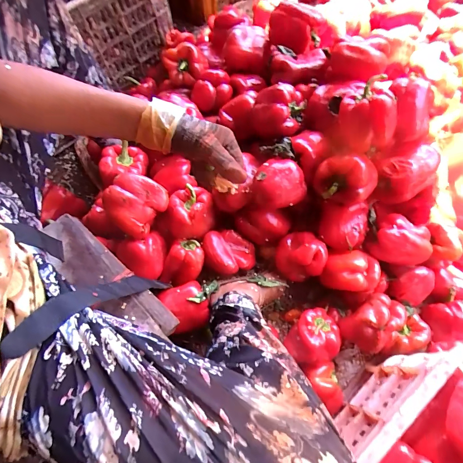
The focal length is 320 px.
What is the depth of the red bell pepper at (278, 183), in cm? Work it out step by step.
Opposite edges: (251, 187), (306, 187)
Real span ≈ 9.8 cm
Span in pixels = 306 − 251 = 55 px
Distance = focal length × real span ÷ span in pixels = 320 × 9.8 ÷ 55 = 57.0 cm
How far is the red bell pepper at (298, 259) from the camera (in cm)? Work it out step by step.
Opposite edges: (274, 256), (328, 256)
Real span ≈ 9.8 cm
Span in pixels = 328 − 274 = 54 px
Distance = focal length × real span ÷ span in pixels = 320 × 9.8 ÷ 54 = 58.1 cm
